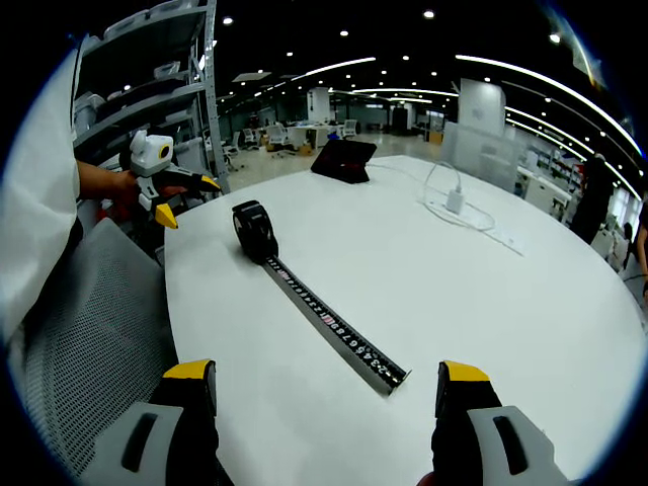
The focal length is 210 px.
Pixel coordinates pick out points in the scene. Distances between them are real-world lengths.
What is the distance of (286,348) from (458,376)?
169mm

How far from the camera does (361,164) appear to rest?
588 mm

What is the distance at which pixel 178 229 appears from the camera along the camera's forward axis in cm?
42.0

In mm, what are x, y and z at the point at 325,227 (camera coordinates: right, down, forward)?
(-2, -56, 392)

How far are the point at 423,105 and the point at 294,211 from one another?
6349mm

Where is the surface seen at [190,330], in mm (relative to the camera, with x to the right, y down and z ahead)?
(-166, 89, 214)

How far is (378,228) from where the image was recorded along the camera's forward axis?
0.388 m

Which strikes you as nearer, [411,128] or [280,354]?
[280,354]

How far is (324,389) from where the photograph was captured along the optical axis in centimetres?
17.1

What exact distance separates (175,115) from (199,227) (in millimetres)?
1750

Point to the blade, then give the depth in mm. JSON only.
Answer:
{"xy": [330, 322], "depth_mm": 220}

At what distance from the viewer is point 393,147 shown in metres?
3.839

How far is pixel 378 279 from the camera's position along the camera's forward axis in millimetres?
285

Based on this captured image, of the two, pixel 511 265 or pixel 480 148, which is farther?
pixel 480 148

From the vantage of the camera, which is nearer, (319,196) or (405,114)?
(319,196)

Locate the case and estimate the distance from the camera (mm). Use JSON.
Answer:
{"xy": [254, 230], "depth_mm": 293}

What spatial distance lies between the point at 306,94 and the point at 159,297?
6.423 metres

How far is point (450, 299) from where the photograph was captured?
25.1cm

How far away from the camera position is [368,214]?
43.3cm
